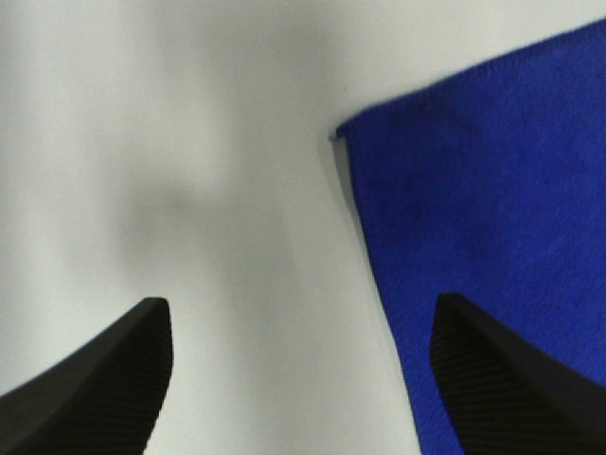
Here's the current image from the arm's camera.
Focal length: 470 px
Q1. In the photo, does the towel at column 492, row 209 appear to the left of the hand? Format: JSON
A1. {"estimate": false}

Q2. would 3.2 centimeters of forward travel leave the gripper short of the towel at column 492, row 209
Format: JSON
A2. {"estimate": true}

